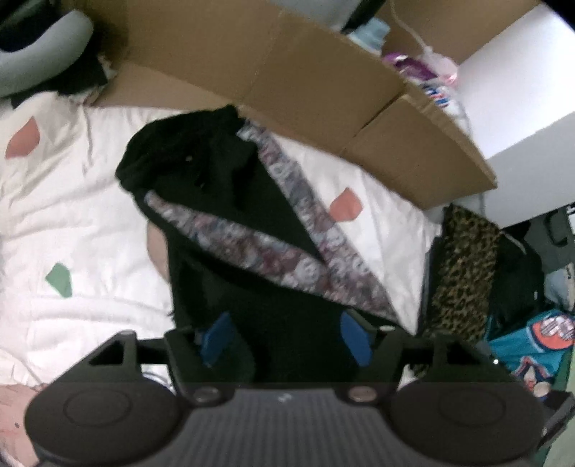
### Camera-wise, the spot at 146,58 or the spot at 95,307, which is closer? Answer in a sentence.
In the depth comparison of the spot at 146,58 and the spot at 95,307, the closer one is the spot at 95,307.

### Camera-wise, the spot at 340,28 or the spot at 401,264, which is closer? Answer in a sentence.
In the depth comparison of the spot at 340,28 and the spot at 401,264, the closer one is the spot at 340,28.

### Camera-wise, the spot at 230,290 or the spot at 290,84, which is closer? Answer in a sentence.
In the depth comparison of the spot at 230,290 and the spot at 290,84, the closer one is the spot at 230,290.

### What's the camera's distance to the spot at 443,95 (centimetres)? Answer in a sentence.
The estimated depth of the spot at 443,95 from the camera is 33.9 centimetres.

### Next, the distance between the spot at 340,28 and the spot at 146,58. In centimetres, please. Answer in a sentence.
The spot at 146,58 lies at a distance from the spot at 340,28 of about 38.5 centimetres.

